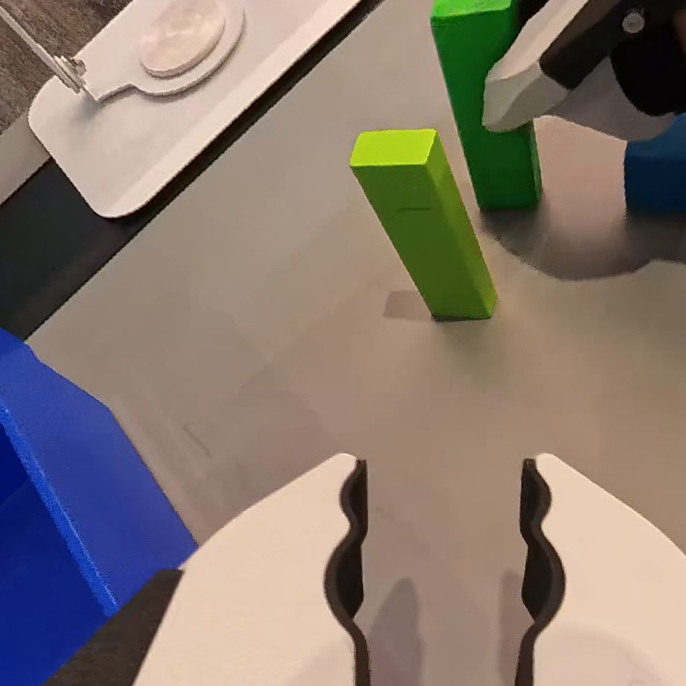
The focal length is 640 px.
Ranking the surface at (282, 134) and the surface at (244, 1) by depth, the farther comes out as the surface at (244, 1).
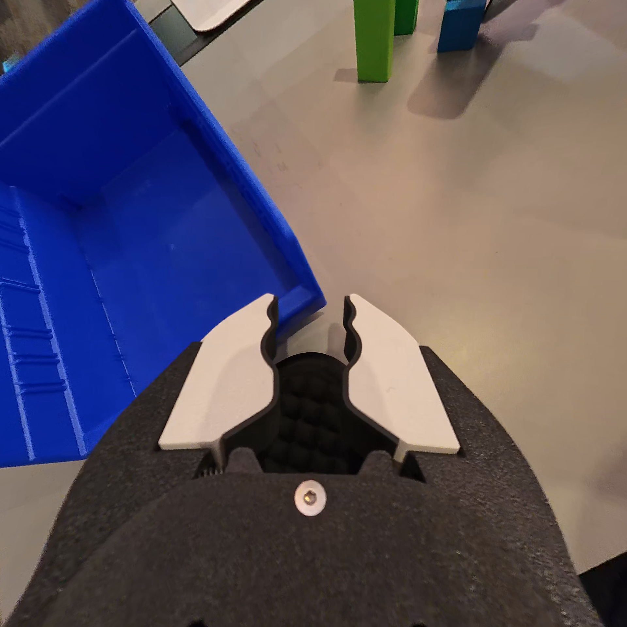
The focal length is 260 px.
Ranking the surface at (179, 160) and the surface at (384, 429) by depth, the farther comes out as the surface at (179, 160).
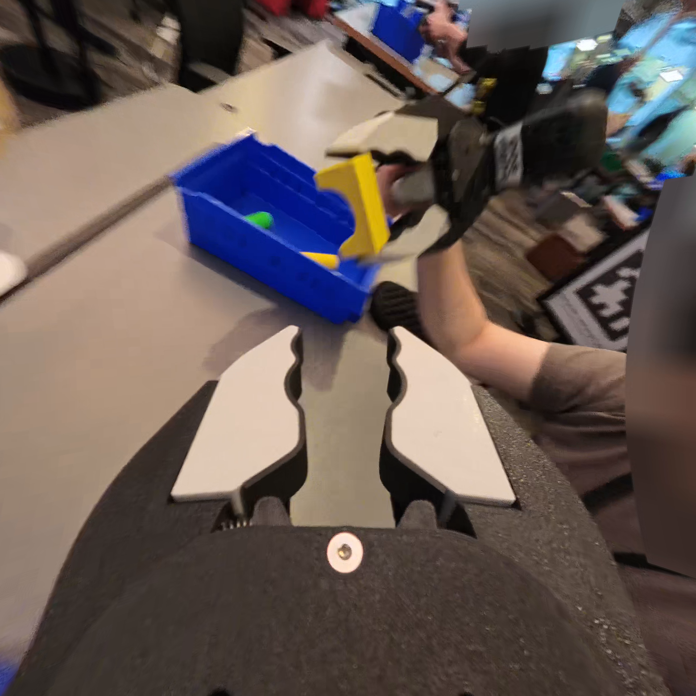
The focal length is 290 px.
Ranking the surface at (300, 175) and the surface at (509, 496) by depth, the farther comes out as the surface at (300, 175).
